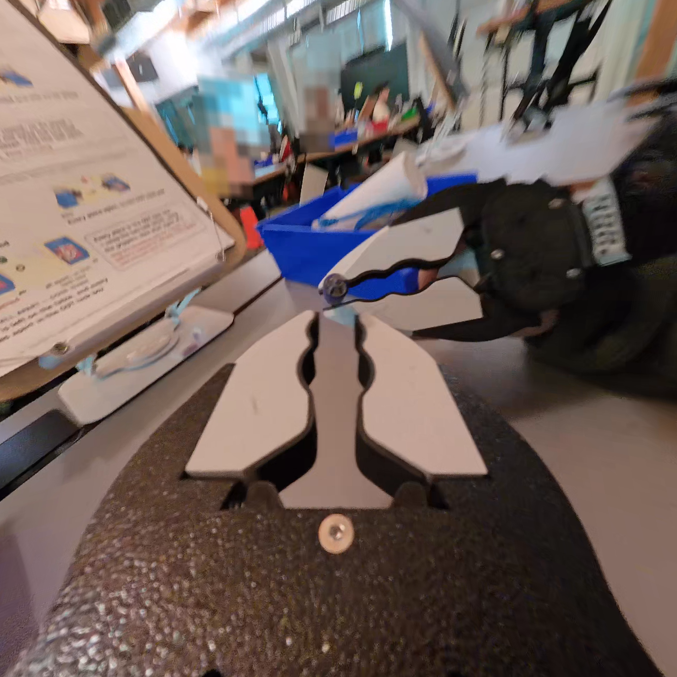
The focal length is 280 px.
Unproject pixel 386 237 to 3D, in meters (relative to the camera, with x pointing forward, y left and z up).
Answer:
(0.168, -0.028, 0.060)

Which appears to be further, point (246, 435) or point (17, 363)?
point (17, 363)

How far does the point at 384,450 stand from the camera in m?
0.07

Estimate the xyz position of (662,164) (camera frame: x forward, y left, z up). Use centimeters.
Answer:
(9.3, -10.6, 5.7)

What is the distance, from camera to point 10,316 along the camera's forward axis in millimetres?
240

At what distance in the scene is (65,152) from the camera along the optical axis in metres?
0.30

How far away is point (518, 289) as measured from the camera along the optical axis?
6.22 inches

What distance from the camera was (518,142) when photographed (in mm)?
928

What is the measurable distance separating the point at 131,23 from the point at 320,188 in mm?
3507

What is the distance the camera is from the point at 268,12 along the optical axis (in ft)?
16.15

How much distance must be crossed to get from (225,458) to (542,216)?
0.19 meters

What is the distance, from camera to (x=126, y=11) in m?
3.64

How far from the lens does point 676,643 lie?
4.54 inches

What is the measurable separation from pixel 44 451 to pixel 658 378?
56.3 cm

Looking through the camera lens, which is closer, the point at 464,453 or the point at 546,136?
the point at 464,453

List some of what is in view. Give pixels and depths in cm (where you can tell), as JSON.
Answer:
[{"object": "blue bin", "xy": [311, 249], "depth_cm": 40.5}, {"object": "tilted instruction board", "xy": [91, 205], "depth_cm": 30.4}, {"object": "grey table", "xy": [549, 458]}, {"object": "pen", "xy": [335, 286], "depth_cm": 14.9}, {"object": "rolled white sheet", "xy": [381, 190], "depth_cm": 41.5}]

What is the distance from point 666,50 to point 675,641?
13.468 ft

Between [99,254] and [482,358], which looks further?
[99,254]
